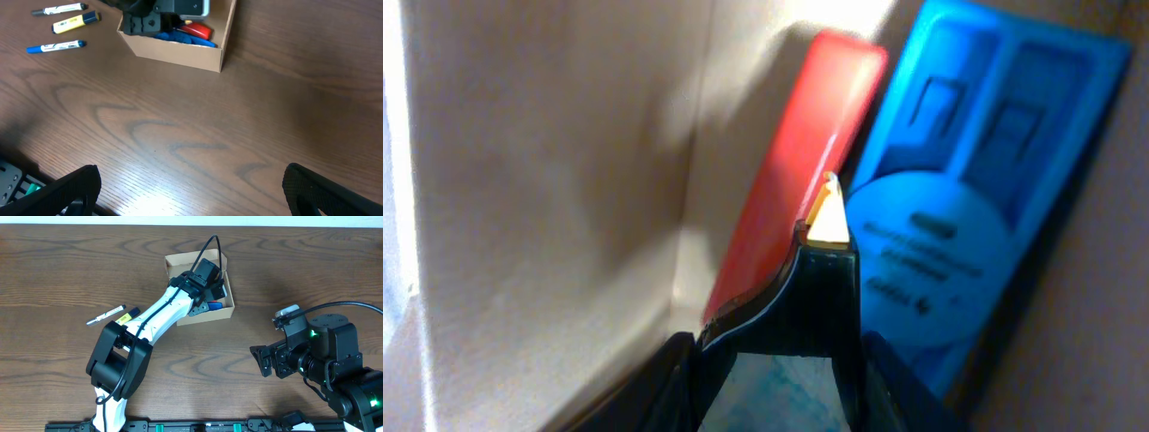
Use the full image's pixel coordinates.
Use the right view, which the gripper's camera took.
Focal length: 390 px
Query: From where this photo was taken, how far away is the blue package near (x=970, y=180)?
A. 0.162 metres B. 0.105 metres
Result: B
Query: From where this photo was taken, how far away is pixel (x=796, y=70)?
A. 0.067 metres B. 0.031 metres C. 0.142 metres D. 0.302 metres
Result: C
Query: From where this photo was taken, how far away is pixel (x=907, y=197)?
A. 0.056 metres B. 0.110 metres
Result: B
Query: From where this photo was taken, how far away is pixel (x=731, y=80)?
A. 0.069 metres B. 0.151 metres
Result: B
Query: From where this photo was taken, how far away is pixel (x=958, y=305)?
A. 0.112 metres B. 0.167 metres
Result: A
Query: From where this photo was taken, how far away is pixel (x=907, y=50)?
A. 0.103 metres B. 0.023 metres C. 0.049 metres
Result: A
